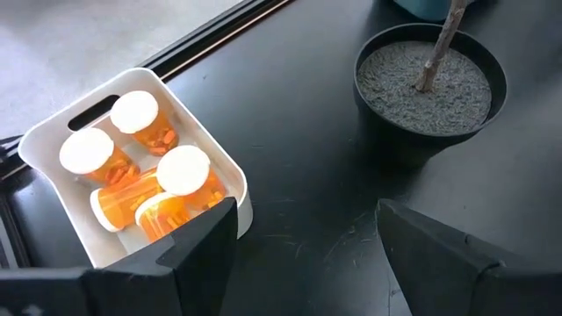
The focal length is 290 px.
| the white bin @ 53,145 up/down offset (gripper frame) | down by 27 mm |
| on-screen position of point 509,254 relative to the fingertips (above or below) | below |
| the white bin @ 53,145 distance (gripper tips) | 299 mm |
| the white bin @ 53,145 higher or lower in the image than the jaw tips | higher |
